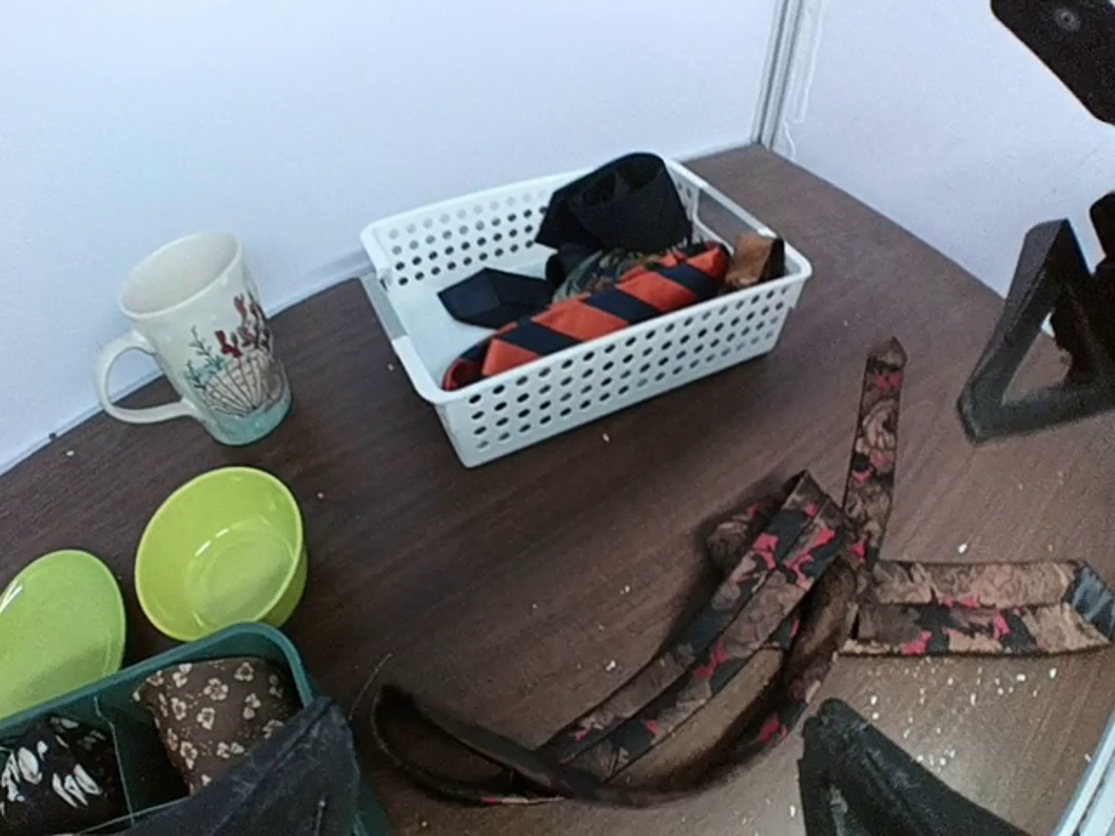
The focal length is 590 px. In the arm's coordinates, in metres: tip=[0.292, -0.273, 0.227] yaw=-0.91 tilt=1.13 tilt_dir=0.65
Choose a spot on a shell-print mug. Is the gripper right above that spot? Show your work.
Shell-print mug: at (183, 323)
Where the gripper would land: (570, 814)
Gap right in the image ≈ -0.236 m
Gap up in the image ≈ 0.223 m
Image right, in the arm's axes = (cos(yaw), sin(yaw)) = (cos(-0.91), sin(-0.91)) = (0.614, -0.790)
Image up, in the arm's axes = (-sin(yaw), cos(yaw)) = (0.790, 0.614)
Move = gap right * image right + gap up * image up = -0.236 * (0.614, -0.790) + 0.223 * (0.790, 0.614) = (0.031, 0.323) m
New position = tip + move = (0.292, -0.273) + (0.031, 0.323) = (0.323, 0.050) m
Length of the move = sqrt(0.031^2 + 0.323^2) = 0.324 m
Lined up (within 0.02 m)? 0.324 >= 0.02, so no
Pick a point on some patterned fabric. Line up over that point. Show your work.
Patterned fabric: at (687, 277)
Where the gripper would land: (570, 814)
Gap right in the image ≈ 0.081 m
Gap up in the image ≈ 0.334 m
Image right, in the arm's axes = (cos(yaw), sin(yaw)) = (cos(-0.91), sin(-0.91)) = (0.614, -0.790)
Image up, in the arm's axes = (-sin(yaw), cos(yaw)) = (0.790, 0.614)
Move = gap right * image right + gap up * image up = 0.081 * (0.614, -0.790) + 0.334 * (0.790, 0.614) = (0.314, 0.141) m
New position = tip + move = (0.292, -0.273) + (0.314, 0.141) = (0.606, -0.132) m
Length of the move = sqrt(0.314^2 + 0.141^2) = 0.344 m
Lined up before moving (within 0.02 m)? 0.344 >= 0.02, so no
